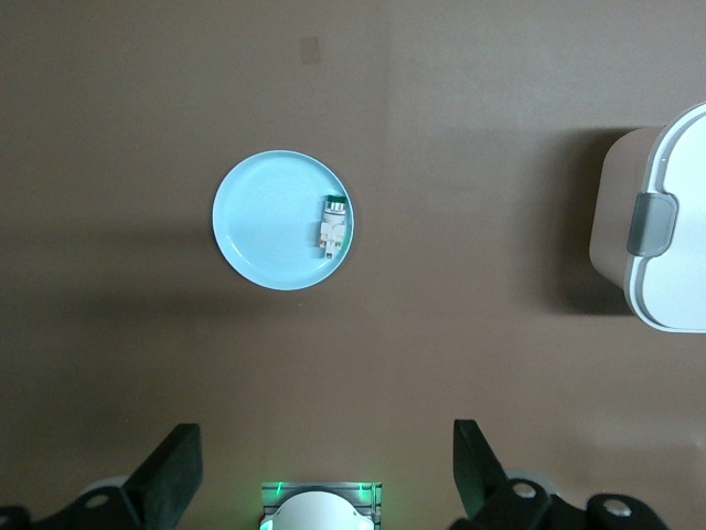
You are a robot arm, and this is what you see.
the light blue plate width across (mm):
186
closer to viewer the box vs the light blue plate:
box
